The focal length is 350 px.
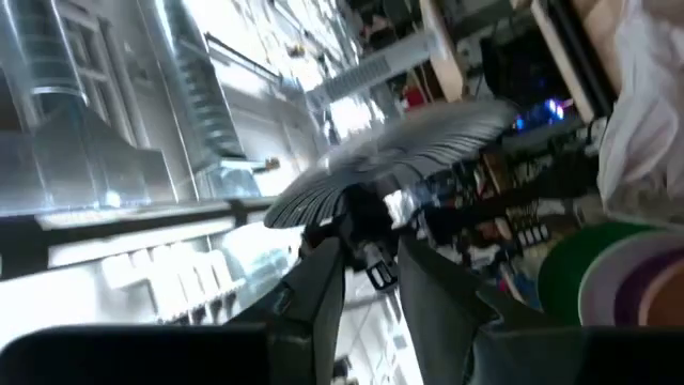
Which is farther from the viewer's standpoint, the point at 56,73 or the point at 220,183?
the point at 220,183

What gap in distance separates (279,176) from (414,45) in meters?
2.421

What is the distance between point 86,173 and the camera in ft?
5.507

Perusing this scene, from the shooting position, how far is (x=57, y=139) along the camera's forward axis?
162.2cm

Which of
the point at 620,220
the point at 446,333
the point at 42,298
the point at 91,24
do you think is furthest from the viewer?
the point at 91,24

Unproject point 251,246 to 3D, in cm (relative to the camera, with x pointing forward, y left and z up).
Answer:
(290.7, 75.3, -46.0)

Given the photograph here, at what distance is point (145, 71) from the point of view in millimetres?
2930

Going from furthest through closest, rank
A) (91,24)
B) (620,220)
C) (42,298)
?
(91,24), (42,298), (620,220)

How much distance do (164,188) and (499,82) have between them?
93.64 inches

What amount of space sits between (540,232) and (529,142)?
1.762 ft

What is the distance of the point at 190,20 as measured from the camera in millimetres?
3167

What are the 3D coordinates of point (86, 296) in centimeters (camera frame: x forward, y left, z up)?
(190.2, 140.8, -58.0)

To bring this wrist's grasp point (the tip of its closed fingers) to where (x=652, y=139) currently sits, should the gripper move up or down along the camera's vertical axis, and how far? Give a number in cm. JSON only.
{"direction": "up", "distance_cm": 9.4}

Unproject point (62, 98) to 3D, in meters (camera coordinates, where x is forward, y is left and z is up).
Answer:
(1.719, 1.389, 0.458)

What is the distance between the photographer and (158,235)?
5.525 ft

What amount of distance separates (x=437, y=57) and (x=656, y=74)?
184.8cm

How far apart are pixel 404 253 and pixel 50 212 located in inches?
64.13

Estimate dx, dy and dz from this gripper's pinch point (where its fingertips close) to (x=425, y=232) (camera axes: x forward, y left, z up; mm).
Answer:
(649, -171, -71)

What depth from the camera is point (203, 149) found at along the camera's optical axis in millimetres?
2937

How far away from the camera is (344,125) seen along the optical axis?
586.3cm

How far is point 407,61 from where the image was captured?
209.8 cm

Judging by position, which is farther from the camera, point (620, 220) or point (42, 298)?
point (42, 298)

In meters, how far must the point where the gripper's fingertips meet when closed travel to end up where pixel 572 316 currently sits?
0.640

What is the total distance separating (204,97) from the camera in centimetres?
301.7

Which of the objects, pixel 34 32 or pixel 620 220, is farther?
pixel 34 32

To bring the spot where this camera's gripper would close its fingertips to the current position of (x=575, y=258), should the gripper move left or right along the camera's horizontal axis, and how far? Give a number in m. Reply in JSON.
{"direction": "right", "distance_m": 0.392}

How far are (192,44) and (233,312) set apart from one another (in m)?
2.356
